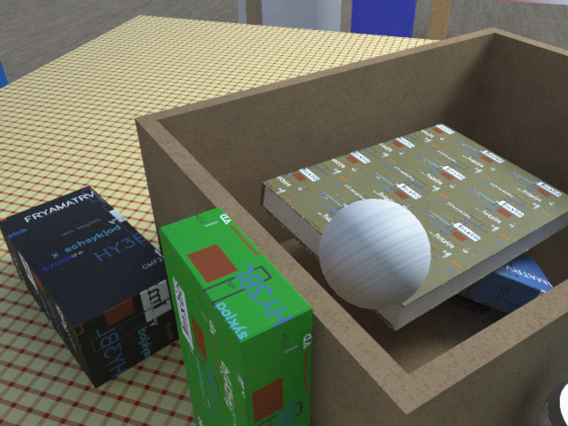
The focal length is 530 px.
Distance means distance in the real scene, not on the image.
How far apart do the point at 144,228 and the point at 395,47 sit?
678mm

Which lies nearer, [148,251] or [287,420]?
[287,420]

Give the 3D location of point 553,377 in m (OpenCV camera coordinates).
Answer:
(0.141, 0.086, 0.278)

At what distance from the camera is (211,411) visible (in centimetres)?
31.3

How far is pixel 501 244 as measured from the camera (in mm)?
397

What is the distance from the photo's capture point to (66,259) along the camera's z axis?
0.427m

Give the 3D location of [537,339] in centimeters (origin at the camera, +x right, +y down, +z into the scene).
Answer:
(11.2, 5.6, 23.4)

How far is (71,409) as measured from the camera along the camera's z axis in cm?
39.4

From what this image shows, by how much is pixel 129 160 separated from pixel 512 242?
48.3 cm

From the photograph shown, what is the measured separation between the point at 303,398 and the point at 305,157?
28.0 cm

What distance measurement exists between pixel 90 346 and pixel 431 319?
27.7 cm

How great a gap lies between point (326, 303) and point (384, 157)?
261 mm

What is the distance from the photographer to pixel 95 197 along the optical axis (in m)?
0.499

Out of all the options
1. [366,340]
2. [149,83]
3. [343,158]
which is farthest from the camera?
[149,83]

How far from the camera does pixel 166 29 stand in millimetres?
1145

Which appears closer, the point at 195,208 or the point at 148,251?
the point at 195,208

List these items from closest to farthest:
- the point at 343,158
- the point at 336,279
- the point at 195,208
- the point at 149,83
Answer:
the point at 336,279 → the point at 195,208 → the point at 343,158 → the point at 149,83

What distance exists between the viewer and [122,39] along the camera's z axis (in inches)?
43.12

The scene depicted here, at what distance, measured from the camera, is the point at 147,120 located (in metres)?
0.401

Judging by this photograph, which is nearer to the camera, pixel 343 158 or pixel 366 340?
pixel 366 340

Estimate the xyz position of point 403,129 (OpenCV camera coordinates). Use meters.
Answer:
(0.125, -0.088, 0.558)

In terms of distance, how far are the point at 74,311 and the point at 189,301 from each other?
0.504 feet

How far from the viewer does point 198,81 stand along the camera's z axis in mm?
907
